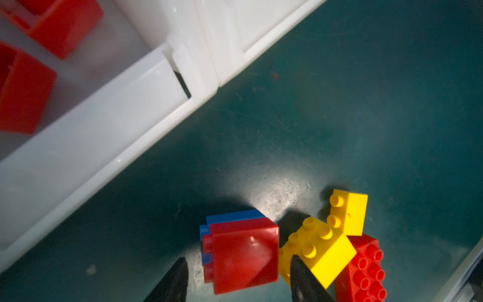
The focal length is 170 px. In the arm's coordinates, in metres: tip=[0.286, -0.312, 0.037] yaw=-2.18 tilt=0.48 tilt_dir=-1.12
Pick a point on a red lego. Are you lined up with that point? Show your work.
Red lego: at (244, 256)
Going straight down, the gripper lands at: (237, 257)
Error right in the image ≈ 0.004 m
Error up in the image ≈ 0.000 m
Image right, in the arm's axes = (cos(yaw), sin(yaw)) = (cos(-2.18), sin(-2.18)) = (-0.572, -0.820)
Image up, in the arm's axes = (-sin(yaw), cos(yaw)) = (0.820, -0.572)
Move = error right × image right + error up × image up = 0.004 × (-0.572, -0.820) + 0.000 × (0.820, -0.572) = (-0.002, -0.003) m
Goal = tip + move = (0.286, -0.312) + (-0.002, -0.003) = (0.284, -0.315) m
Distance to move = √((-0.002)² + (-0.003)²) = 0.004 m
Lined up (within 0.02 m)? 0.004 < 0.02, so yes
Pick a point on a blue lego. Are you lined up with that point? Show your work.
Blue lego: at (235, 216)
Going straight down, the gripper lands at: (237, 257)
Error right in the image ≈ 0.003 m
Error up in the image ≈ 0.015 m
Image right, in the arm's axes = (cos(yaw), sin(yaw)) = (cos(-2.18), sin(-2.18)) = (-0.572, -0.820)
Image up, in the arm's axes = (-sin(yaw), cos(yaw)) = (0.820, -0.572)
Move = error right × image right + error up × image up = 0.003 × (-0.572, -0.820) + 0.015 × (0.820, -0.572) = (0.011, -0.011) m
Goal = tip + move = (0.286, -0.312) + (0.011, -0.011) = (0.297, -0.323) m
Distance to move = √(0.011² + (-0.011)²) = 0.016 m
Lined up (within 0.02 m)? 0.016 < 0.02, so yes
